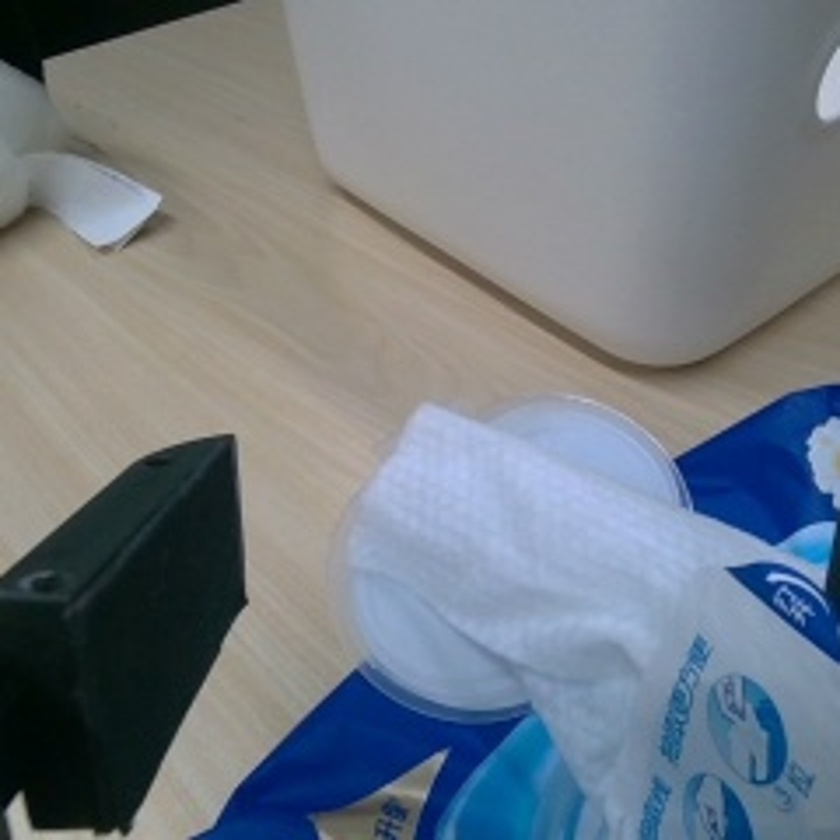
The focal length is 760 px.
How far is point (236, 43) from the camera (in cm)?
58.7
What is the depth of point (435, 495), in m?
0.160
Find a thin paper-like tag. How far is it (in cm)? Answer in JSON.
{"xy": [103, 204], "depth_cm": 37.8}
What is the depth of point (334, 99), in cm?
33.5
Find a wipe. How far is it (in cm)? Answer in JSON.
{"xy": [722, 726], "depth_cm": 11.6}
